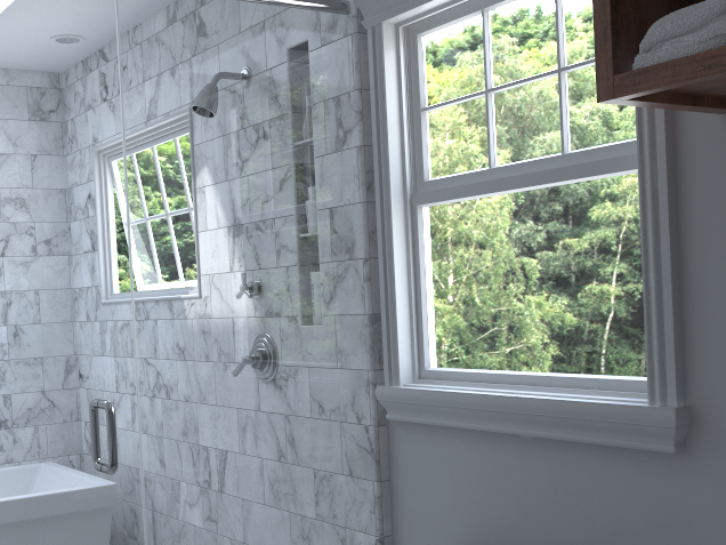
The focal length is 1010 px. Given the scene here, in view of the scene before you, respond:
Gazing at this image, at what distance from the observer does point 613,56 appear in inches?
71.0

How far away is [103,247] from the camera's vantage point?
22.1 feet

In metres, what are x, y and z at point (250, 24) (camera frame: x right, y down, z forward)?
(-0.77, -1.69, 6.98)

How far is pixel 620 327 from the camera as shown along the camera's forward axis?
45.7 ft

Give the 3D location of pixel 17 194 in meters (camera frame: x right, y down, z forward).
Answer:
(-2.38, -0.54, 6.88)

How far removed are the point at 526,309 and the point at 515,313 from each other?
17cm

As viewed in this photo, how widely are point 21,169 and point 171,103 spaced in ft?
3.86

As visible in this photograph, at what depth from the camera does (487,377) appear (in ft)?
8.69

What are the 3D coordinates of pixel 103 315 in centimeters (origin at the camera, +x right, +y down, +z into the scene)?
(-169, 28, 651)

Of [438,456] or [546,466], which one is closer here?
[546,466]

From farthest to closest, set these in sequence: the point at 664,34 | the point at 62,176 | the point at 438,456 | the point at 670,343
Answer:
1. the point at 62,176
2. the point at 438,456
3. the point at 670,343
4. the point at 664,34

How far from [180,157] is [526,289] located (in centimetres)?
855

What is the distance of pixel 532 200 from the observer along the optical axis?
14.7m

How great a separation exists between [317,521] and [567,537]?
3162 mm

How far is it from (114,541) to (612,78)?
4.99 m

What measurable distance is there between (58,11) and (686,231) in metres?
5.75

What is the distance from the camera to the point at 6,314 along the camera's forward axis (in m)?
6.43

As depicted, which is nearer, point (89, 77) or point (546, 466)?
point (546, 466)

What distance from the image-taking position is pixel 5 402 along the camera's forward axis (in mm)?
6158

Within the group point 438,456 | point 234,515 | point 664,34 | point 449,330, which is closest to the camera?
point 664,34

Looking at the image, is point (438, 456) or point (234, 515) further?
point (234, 515)

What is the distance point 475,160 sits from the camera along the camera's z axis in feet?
50.0

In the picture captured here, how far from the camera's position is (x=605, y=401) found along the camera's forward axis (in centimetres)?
225
